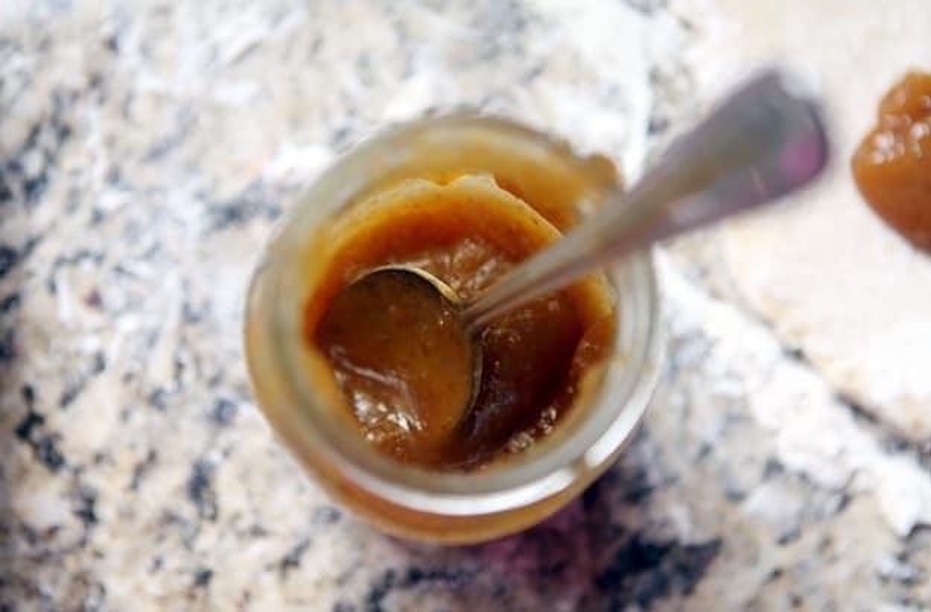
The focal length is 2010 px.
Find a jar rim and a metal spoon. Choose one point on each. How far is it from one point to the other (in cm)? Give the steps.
Jar rim: pixel (511, 469), depth ≈ 34.5 cm
Metal spoon: pixel (656, 209), depth ≈ 30.6 cm
Offset across the image ≈ 4.8 cm
Depth offset = 34.5 - 30.6 = 3.9 cm
Distance = √(offset across the image² + depth offset²) = √(4.8² + 3.9²) = 6.2 cm
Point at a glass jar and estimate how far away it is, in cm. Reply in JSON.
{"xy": [321, 402], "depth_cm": 34.5}
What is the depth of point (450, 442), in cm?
36.1
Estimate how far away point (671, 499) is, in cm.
40.8
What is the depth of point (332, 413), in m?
0.34
